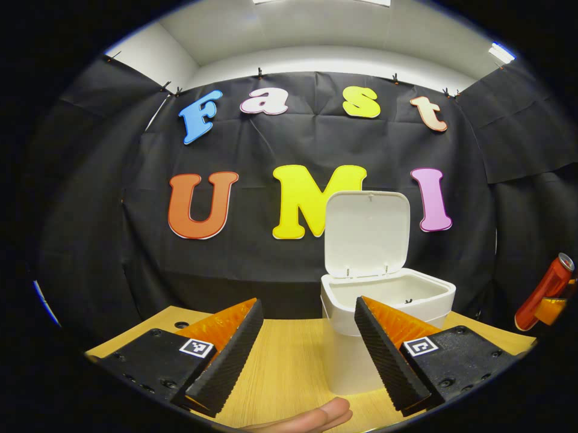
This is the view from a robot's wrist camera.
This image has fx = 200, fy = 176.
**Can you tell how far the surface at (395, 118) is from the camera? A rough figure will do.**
It's about 29 in away.

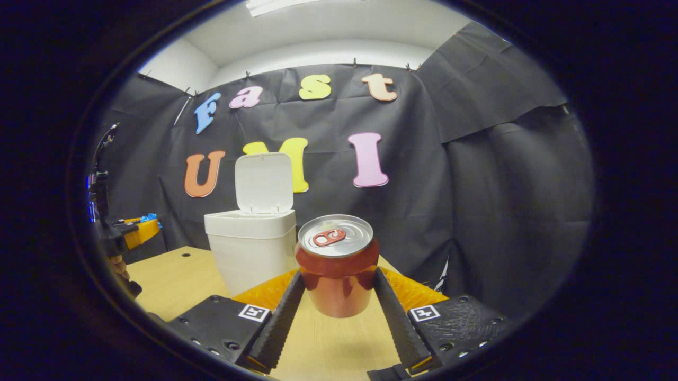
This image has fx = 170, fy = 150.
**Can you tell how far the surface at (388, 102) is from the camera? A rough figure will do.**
It's about 31 in away.

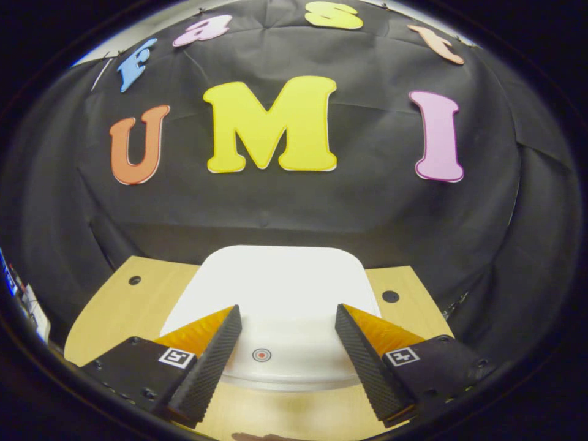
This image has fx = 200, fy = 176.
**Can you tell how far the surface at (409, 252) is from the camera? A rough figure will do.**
It's about 23 in away.

